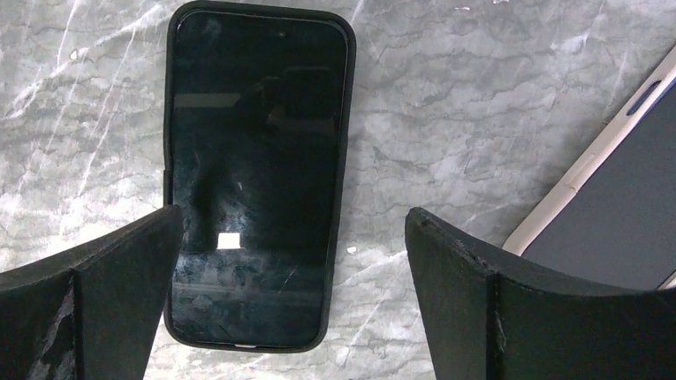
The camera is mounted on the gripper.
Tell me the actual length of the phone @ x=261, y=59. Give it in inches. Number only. 6.0
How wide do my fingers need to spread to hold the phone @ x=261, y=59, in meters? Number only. 0.074
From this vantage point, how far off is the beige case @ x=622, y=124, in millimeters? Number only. 167
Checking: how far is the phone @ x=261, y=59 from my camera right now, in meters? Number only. 0.154
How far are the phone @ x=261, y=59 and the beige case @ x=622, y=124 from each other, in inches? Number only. 6.3
